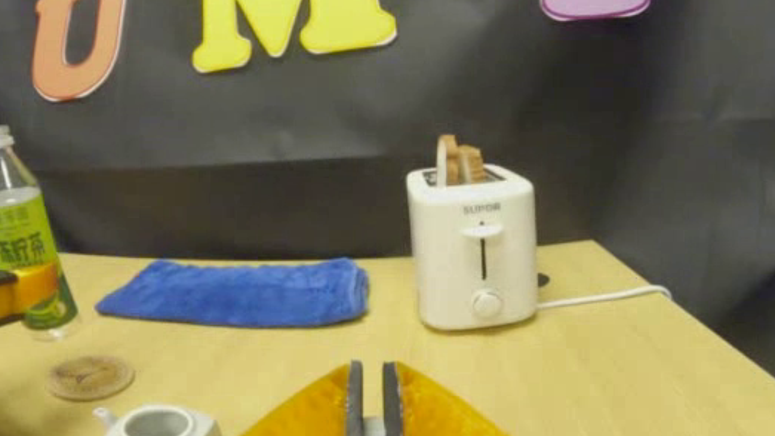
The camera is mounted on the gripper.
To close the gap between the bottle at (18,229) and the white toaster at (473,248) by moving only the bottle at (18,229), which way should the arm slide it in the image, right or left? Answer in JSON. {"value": "right"}
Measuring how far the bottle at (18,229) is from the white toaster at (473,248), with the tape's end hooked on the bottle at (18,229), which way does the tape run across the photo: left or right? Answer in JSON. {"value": "right"}
